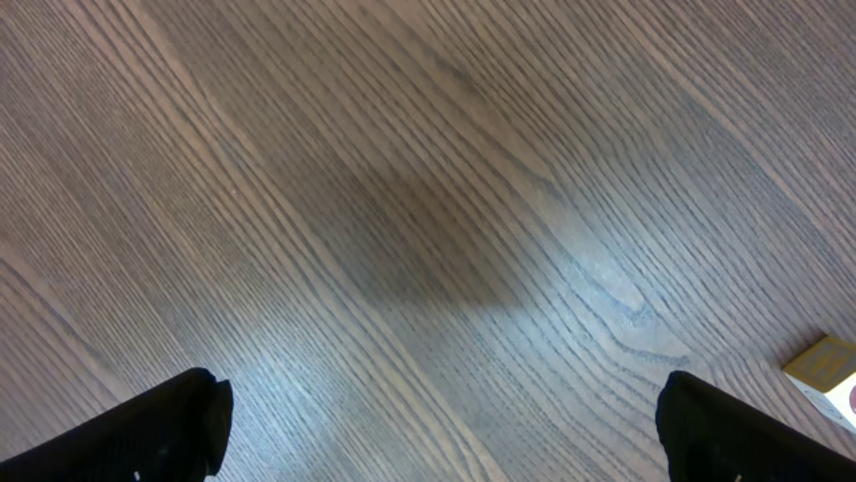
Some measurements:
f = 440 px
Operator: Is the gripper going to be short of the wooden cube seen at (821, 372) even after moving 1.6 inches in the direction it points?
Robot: yes
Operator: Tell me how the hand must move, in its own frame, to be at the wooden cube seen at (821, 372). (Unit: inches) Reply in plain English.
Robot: In the end effector's own frame, reaching the wooden cube seen at (821, 372) takes a move of 7.5 inches right, 3.0 inches down and 3.5 inches forward.
